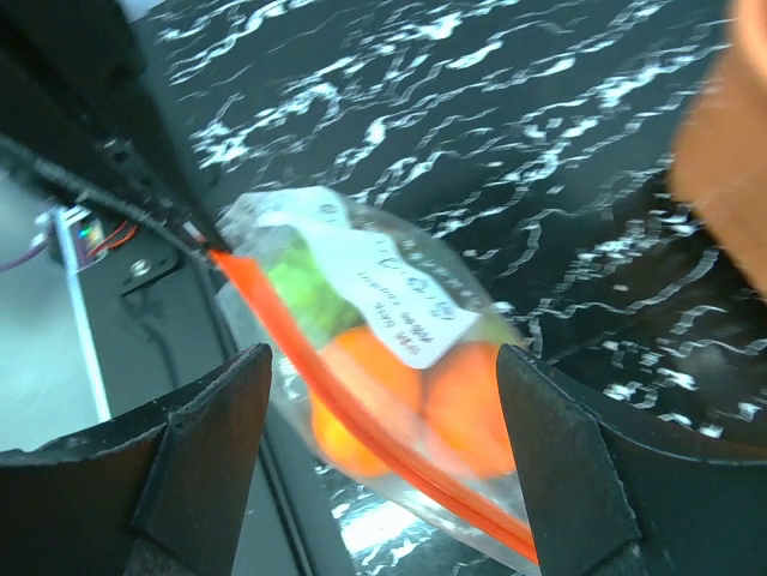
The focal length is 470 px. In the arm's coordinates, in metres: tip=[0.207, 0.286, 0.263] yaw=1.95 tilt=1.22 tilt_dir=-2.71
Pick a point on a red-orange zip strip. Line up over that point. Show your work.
Red-orange zip strip: at (289, 330)
Spot straight below the gripper: (435, 418)
Error right in the image ≈ -0.040 m
Error up in the image ≈ 0.016 m
Image right, in the arm's axes = (cos(yaw), sin(yaw)) = (cos(1.95), sin(1.95)) = (-0.370, 0.929)
Image up, in the arm's axes = (-sin(yaw), cos(yaw)) = (-0.929, -0.370)
Move = error right × image right + error up × image up = -0.040 × (-0.370, 0.929) + 0.016 × (-0.929, -0.370) = (0.000, -0.043) m
New position = tip + move = (0.207, 0.286) + (0.000, -0.043) = (0.207, 0.243) m
Length of the move = √(0.000² + (-0.043)²) = 0.043 m
Lined up before the move (within 0.02 m)? 0.043 ≥ 0.02, so no
